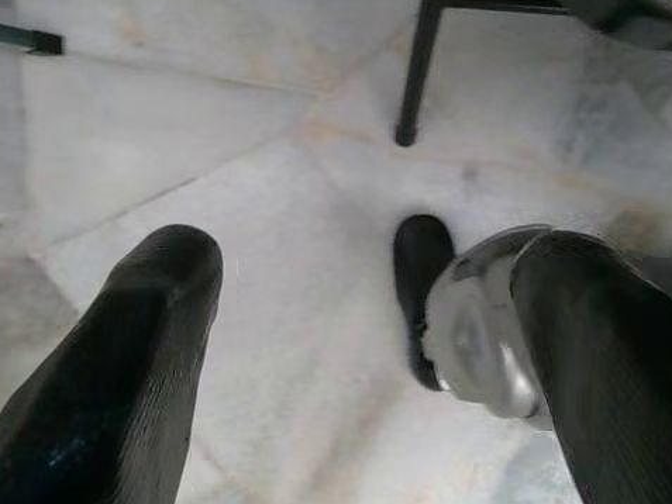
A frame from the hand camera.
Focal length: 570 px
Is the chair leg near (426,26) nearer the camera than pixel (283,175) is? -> Yes
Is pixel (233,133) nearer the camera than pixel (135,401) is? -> No
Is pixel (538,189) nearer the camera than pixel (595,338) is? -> No
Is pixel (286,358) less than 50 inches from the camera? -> Yes
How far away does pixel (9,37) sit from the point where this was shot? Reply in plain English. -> Measured from the camera, pixel (9,37) is 22.8 inches away.
